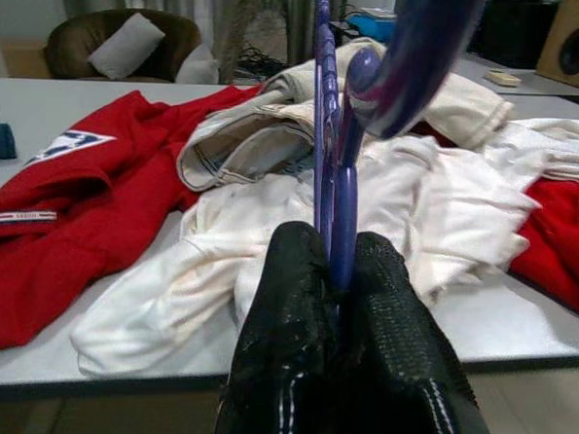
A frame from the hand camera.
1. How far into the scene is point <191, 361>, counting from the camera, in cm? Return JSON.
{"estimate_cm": 23.5}
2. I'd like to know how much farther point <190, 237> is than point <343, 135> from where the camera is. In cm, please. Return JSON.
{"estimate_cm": 19.8}
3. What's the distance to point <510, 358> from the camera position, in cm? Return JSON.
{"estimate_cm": 25.1}
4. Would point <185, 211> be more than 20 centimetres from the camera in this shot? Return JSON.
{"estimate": true}
